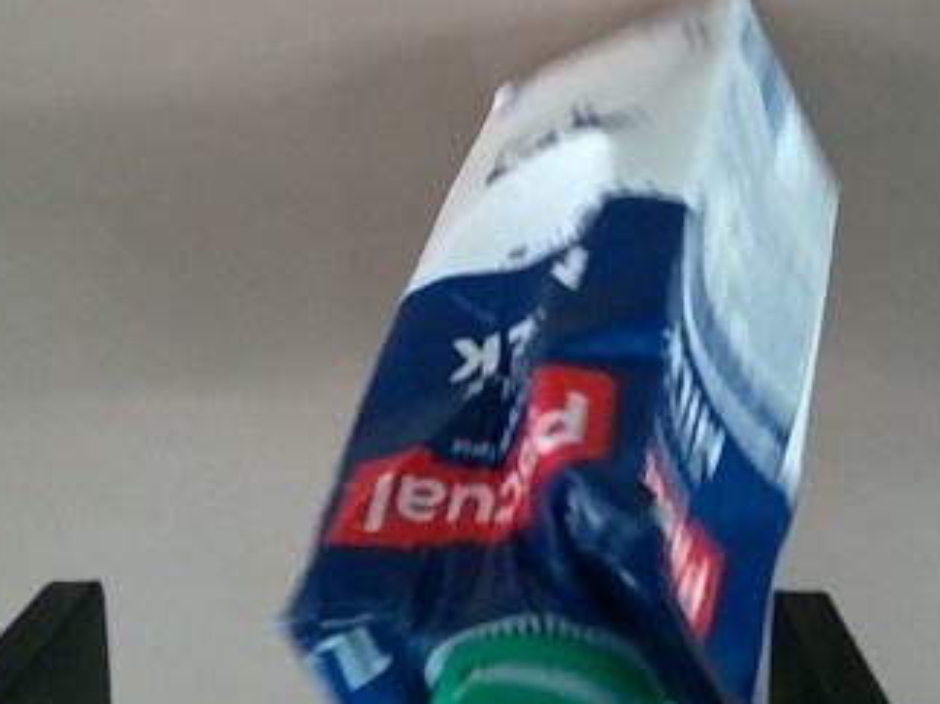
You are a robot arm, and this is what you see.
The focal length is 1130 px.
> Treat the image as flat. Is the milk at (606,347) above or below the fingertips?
Above
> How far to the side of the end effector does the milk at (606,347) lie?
Right 24 millimetres
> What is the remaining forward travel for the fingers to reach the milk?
18 millimetres
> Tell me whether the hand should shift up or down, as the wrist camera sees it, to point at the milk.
Up
